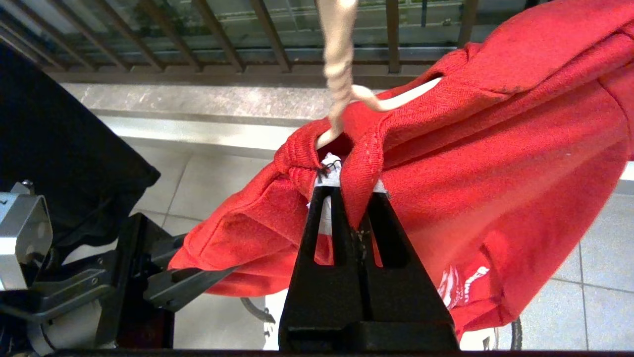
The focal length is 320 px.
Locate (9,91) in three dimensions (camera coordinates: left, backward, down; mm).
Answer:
(356, -362, -102)

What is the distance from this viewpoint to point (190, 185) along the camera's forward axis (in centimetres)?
113.1

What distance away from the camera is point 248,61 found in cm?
81.1

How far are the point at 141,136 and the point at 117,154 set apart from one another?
80.2 centimetres

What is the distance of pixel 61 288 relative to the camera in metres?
0.21

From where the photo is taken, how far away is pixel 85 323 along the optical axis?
0.21 metres

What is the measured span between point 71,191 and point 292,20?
51.2 centimetres

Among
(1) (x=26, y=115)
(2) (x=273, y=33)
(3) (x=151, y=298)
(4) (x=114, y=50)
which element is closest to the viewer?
(3) (x=151, y=298)

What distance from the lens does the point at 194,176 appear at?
1142 millimetres

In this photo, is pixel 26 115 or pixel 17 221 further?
pixel 26 115

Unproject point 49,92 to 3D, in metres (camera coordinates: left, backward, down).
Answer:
(0.337, -0.393, -0.109)

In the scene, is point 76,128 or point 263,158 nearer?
point 76,128

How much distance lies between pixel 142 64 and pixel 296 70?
488 mm

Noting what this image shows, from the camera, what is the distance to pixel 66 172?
41.4cm

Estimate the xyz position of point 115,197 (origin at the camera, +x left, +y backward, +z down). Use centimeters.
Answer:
(30.9, -48.1, 2.6)

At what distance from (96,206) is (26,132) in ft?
0.41

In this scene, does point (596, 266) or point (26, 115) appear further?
point (596, 266)

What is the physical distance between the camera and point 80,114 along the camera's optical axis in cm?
42.4

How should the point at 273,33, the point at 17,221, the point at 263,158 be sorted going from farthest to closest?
the point at 263,158, the point at 273,33, the point at 17,221

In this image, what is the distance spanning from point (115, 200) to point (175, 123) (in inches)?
23.06

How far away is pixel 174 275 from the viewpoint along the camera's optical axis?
0.677 ft

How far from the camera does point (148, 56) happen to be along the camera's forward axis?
0.83 metres

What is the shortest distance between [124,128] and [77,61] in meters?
0.25
